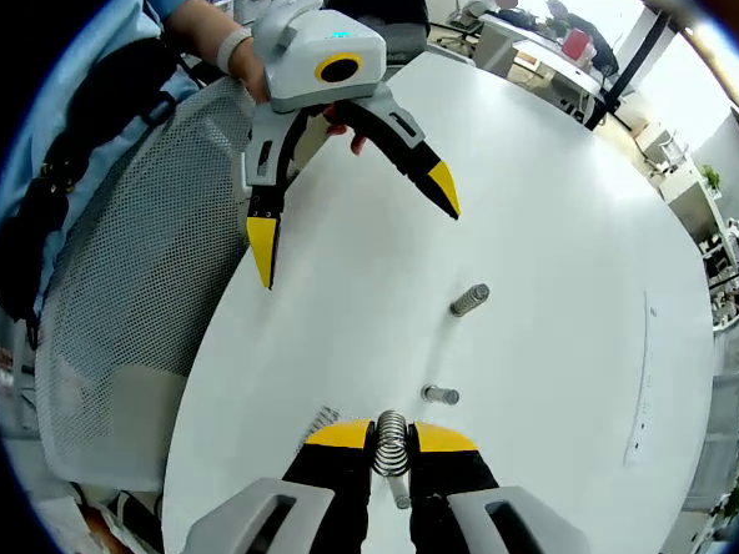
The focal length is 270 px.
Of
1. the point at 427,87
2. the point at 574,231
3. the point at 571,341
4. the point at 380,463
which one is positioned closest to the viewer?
the point at 380,463

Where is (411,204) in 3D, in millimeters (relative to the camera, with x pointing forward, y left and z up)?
(288, -46, 83)

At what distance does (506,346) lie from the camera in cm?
23.5

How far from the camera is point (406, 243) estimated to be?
0.269 metres

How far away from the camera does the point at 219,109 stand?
0.649 ft

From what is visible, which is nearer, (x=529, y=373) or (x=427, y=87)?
(x=529, y=373)

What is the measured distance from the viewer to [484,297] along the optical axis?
191mm

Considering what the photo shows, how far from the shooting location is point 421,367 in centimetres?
22.5

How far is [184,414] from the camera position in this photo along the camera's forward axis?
0.634 ft

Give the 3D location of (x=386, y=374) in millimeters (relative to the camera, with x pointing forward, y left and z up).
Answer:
(222, -14, -86)

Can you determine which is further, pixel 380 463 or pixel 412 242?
pixel 412 242

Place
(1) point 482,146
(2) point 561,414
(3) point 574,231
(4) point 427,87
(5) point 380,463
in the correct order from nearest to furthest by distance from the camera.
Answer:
(5) point 380,463 → (2) point 561,414 → (3) point 574,231 → (1) point 482,146 → (4) point 427,87

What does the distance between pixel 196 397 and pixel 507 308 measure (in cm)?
33.3

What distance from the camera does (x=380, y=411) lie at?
210 mm

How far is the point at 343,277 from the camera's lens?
0.253 m

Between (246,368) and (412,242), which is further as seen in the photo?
(412,242)

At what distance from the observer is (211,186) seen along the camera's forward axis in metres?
0.237

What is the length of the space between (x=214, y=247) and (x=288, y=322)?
131 mm

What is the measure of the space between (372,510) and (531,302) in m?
0.272

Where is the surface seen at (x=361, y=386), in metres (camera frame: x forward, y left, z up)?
(0.217, 0.008, -0.095)

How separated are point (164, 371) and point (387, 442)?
0.276 metres

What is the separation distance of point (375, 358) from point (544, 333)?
0.189 m

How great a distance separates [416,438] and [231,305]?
0.219 m
